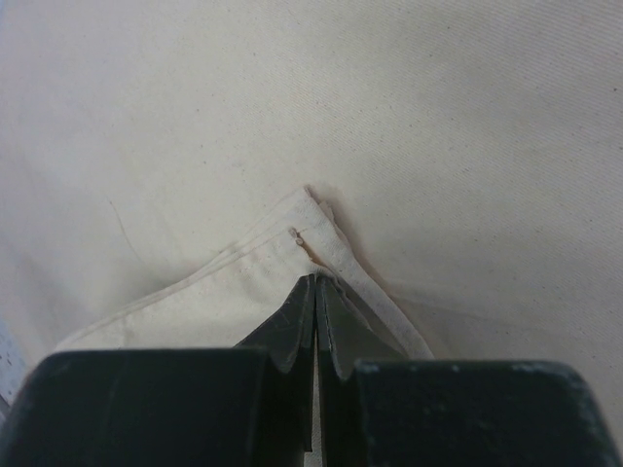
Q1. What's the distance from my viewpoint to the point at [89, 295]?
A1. 26.7 centimeters

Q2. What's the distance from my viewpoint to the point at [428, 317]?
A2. 13.2 centimeters

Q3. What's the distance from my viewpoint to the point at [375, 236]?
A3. 13.4 centimeters

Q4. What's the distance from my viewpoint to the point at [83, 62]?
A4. 19.7 centimeters

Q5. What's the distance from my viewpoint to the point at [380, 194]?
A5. 12.9 centimeters

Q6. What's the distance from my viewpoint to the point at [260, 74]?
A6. 14.1 centimeters

